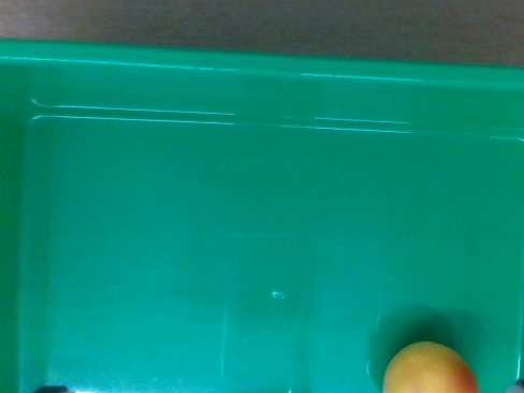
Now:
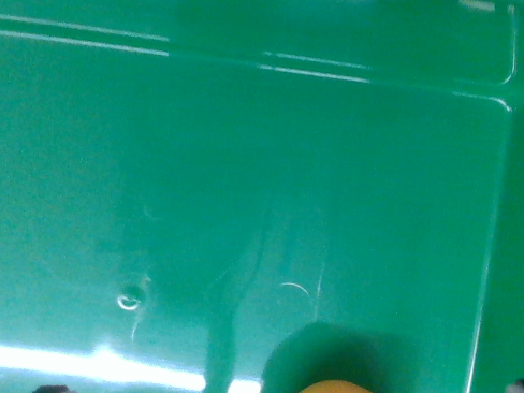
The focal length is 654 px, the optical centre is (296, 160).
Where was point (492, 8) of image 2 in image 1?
[504, 91]
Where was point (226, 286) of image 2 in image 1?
[343, 278]
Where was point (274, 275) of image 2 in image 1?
[375, 269]
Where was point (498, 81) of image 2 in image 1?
[520, 126]
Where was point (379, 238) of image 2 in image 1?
[447, 240]
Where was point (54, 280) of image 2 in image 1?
[231, 280]
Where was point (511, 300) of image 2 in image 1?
out of view
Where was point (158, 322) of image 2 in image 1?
[300, 305]
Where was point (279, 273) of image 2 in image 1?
[379, 267]
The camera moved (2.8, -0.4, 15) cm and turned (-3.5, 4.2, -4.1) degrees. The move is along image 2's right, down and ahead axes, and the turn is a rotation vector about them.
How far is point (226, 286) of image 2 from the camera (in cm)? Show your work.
Match in image 1: (343, 278)
Lens distortion: small
Without the rotation = (343, 278) rotated by (3.5, -4.2, 4.1) degrees = (288, 238)
Parallax in x = 288 − 226 = 62 px
Pixels from centre = 288 − 296 = -8 px
Depth = (focal length × move right − pixels from centre × move ahead) ÷ parallax = (654 × 2.8 − (-8) × 15) ÷ 62 = (1831.2 − (-120)) ÷ 62 = 1951.2 ÷ 62 = 31.5 cm
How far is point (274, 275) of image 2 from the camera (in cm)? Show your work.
Match in image 1: (375, 269)
Lens distortion: small
Without the rotation = (375, 269) rotated by (3.5, -4.2, 4.1) degrees = (320, 231)
Parallax in x = 320 − 274 = 46 px
Pixels from centre = 320 − 296 = 24 px
Depth = (focal length × move right − pixels from centre × move ahead) ÷ parallax = (654 × 2.8 − 24 × 15) ÷ 46 = (1831.2 − 360) ÷ 46 = 1471.2 ÷ 46 = 32.0 cm
